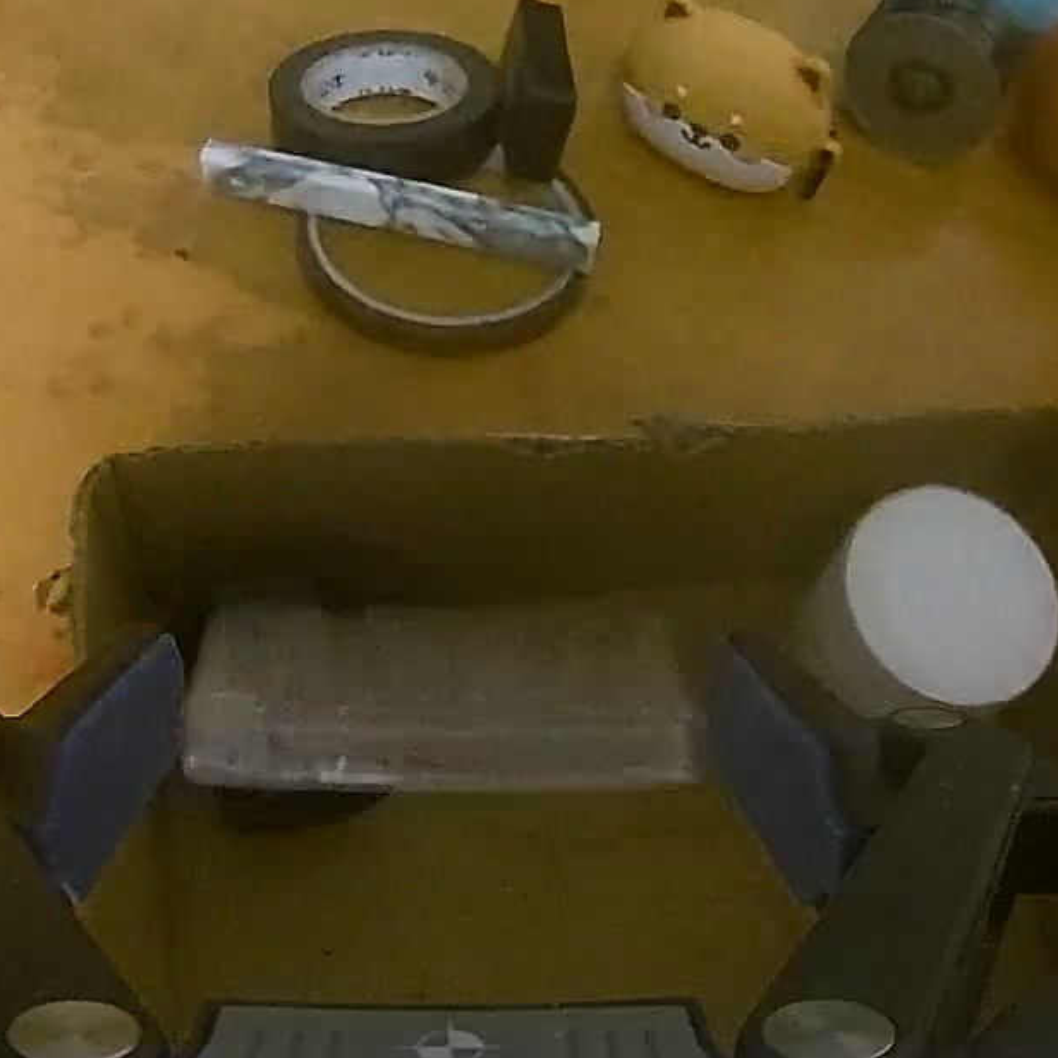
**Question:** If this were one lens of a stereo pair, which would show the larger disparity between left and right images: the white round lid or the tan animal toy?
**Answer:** the white round lid

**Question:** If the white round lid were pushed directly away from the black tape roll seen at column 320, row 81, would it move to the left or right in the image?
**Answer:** right

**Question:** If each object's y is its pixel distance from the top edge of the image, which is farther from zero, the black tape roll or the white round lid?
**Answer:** the white round lid

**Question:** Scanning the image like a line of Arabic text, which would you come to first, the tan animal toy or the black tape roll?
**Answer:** the tan animal toy

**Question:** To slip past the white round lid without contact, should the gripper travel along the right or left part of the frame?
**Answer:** left

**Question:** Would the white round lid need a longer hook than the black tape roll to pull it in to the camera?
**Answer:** no

